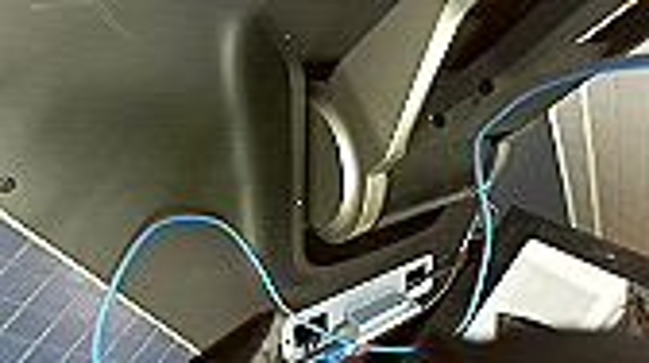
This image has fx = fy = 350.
Of the point at [225, 106] and the point at [461, 283], the one sitting further away is the point at [461, 283].
The distance from the camera to the point at [86, 322] is 57.1 centimetres.
The point at [225, 106] and the point at [643, 125] are 137.6 centimetres apart.
From the lens, the point at [643, 125] is about 108.5 centimetres away.
Of the two, the point at [395, 229] and the point at [225, 160], the farther is the point at [395, 229].
The camera sees the point at [504, 55] at a depth of 16.2 centimetres.
